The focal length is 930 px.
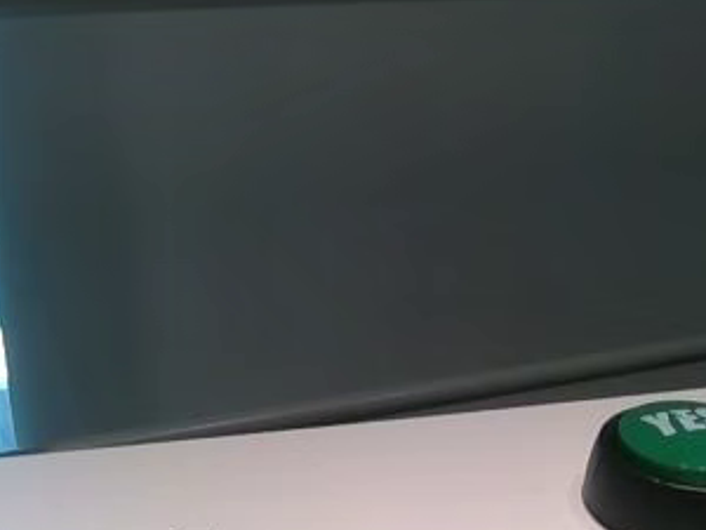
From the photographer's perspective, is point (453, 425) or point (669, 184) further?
point (669, 184)

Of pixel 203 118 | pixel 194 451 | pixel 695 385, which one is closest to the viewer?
pixel 194 451

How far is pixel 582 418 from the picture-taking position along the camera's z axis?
0.475 meters

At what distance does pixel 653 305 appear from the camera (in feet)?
3.220

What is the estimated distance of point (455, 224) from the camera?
2.991ft

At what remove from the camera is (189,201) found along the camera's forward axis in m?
0.846

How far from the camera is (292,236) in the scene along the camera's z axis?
87.8 cm

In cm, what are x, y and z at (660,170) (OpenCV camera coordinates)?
(31.6, -9.6, 95.7)

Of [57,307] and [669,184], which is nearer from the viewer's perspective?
[57,307]

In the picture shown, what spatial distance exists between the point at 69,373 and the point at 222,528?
1.736ft

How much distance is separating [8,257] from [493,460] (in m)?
0.550

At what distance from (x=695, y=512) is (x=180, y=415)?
0.626 meters

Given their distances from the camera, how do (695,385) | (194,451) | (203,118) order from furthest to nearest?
1. (695,385)
2. (203,118)
3. (194,451)

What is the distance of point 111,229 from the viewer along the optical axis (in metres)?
0.838

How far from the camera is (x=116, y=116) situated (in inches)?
31.90

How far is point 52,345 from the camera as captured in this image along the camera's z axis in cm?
85.5

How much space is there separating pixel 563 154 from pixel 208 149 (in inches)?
13.72

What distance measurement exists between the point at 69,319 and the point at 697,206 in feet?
2.137

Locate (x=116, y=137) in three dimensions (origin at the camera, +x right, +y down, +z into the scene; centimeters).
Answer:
(-20.8, -11.1, 81.5)

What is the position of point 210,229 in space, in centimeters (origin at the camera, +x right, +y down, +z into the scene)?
(-13.2, -3.2, 85.9)

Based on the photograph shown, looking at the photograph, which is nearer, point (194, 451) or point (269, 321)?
point (194, 451)

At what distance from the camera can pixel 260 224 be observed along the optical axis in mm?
868

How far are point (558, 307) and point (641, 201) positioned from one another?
14.0cm
